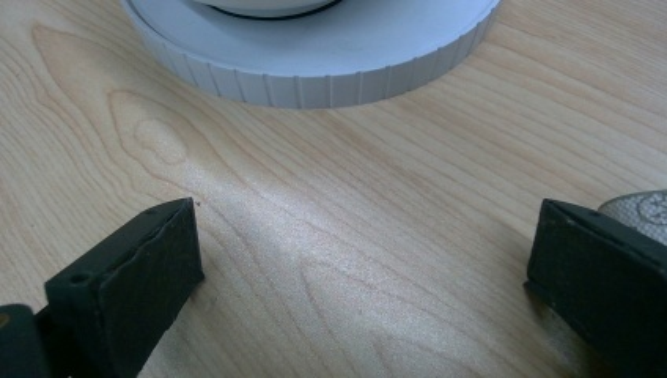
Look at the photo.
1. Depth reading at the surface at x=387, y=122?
Around 11.9 cm
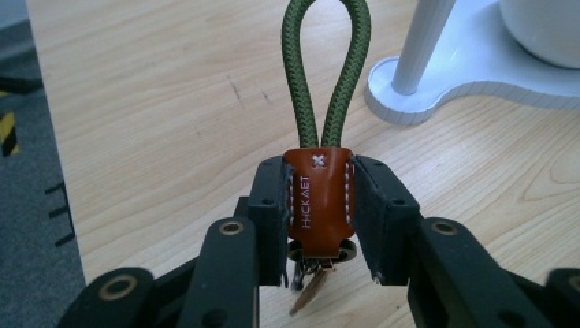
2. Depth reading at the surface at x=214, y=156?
Around 22.6 cm
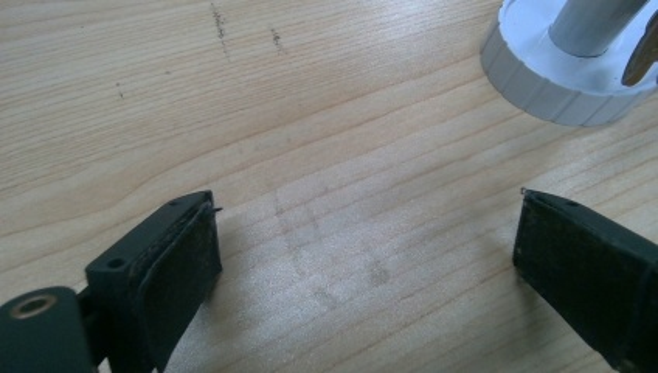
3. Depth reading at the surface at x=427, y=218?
Around 10.4 cm
